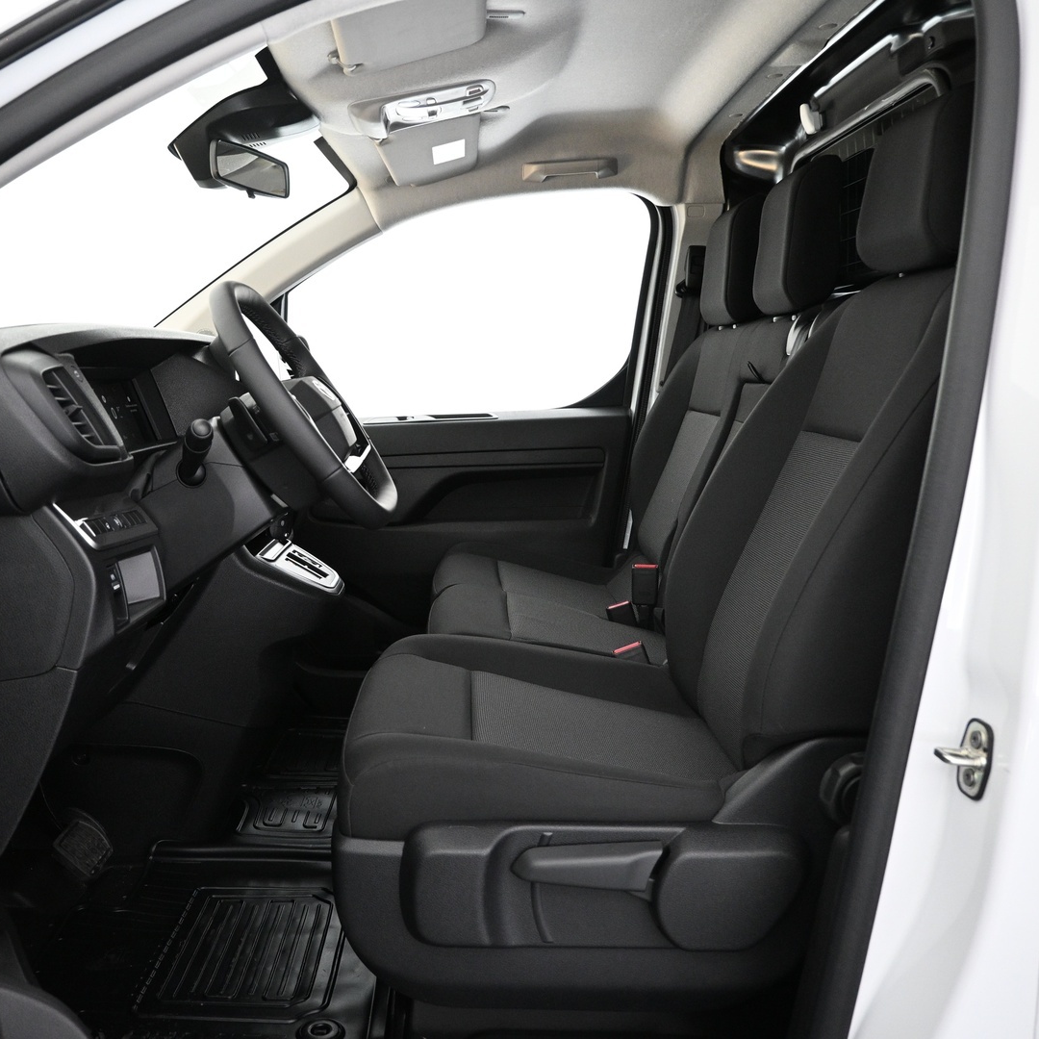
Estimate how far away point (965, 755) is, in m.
0.973
